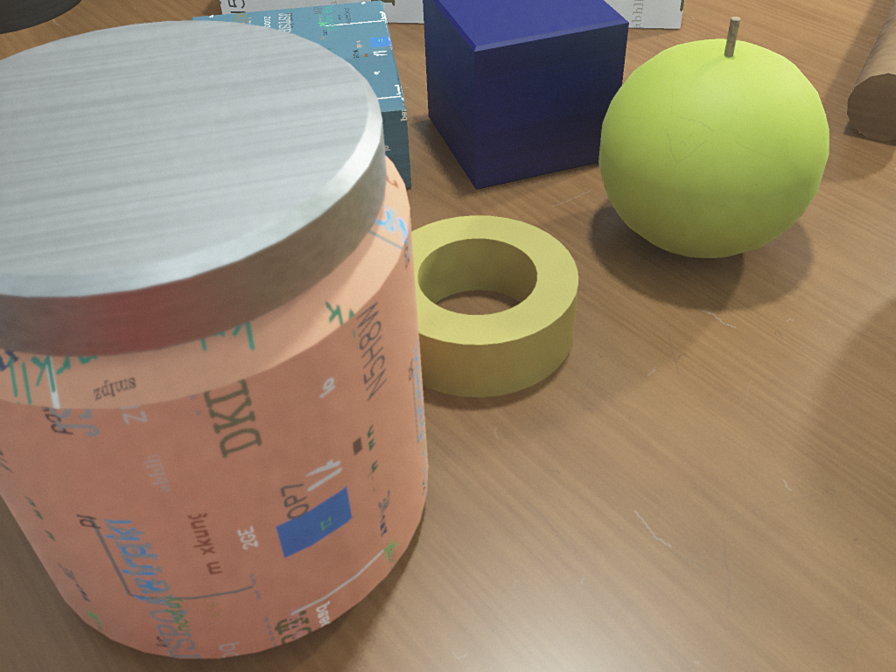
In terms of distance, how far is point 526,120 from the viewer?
0.292m

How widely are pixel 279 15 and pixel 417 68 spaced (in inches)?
2.36

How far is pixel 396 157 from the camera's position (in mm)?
297

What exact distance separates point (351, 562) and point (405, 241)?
65 millimetres

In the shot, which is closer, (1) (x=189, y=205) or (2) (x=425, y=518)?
(1) (x=189, y=205)

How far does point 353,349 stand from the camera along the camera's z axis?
0.478 feet

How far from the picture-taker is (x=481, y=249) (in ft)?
0.842

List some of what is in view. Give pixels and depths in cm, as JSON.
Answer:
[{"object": "block", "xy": [521, 82], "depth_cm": 28.2}]

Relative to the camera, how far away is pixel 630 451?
222mm

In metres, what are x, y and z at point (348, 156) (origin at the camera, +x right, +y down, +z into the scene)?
(-0.015, -0.027, 0.138)

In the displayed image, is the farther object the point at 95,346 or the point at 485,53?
the point at 485,53

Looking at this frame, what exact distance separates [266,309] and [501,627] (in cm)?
9.4

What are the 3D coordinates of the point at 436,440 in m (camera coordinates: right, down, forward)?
(-0.003, 0.026, 0.226)

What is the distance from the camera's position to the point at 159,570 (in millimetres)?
158

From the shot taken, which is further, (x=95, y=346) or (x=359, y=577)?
(x=359, y=577)

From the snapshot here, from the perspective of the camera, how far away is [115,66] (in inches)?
6.38

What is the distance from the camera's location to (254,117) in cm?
14.7

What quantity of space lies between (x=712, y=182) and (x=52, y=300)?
0.172 meters
